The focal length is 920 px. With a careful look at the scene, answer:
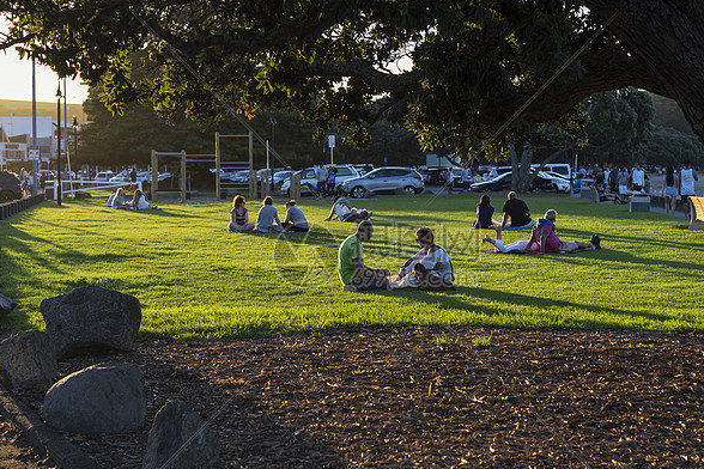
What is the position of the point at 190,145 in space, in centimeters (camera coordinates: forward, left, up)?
(6425, 1121, 621)

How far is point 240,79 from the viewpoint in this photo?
9352 millimetres

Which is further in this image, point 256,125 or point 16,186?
point 256,125

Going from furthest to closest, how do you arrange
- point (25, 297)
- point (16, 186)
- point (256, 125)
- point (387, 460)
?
point (256, 125) → point (16, 186) → point (25, 297) → point (387, 460)

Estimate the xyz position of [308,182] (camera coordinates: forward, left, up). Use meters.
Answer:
(53.07, 2.52, 3.01)

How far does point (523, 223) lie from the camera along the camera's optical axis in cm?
2277

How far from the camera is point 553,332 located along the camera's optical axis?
9.83 meters

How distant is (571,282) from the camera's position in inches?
555

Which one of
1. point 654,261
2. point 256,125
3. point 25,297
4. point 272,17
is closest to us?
point 272,17

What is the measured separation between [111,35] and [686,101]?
4.38 m

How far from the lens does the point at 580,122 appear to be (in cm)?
1029

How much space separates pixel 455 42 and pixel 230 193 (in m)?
42.4

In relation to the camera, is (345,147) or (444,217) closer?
(444,217)

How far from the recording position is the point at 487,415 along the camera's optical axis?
20.7 feet

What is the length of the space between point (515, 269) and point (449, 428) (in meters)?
10.4

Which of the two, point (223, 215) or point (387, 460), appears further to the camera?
point (223, 215)

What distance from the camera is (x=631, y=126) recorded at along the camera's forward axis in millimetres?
65062

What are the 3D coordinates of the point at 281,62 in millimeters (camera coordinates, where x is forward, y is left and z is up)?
(9368, 711, 1746)

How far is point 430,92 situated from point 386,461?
4257 mm

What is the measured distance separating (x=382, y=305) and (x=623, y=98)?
179 feet

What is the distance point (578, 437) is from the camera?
225 inches

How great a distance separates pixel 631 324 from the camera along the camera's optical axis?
10.1 metres

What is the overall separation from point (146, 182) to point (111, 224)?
28112 millimetres
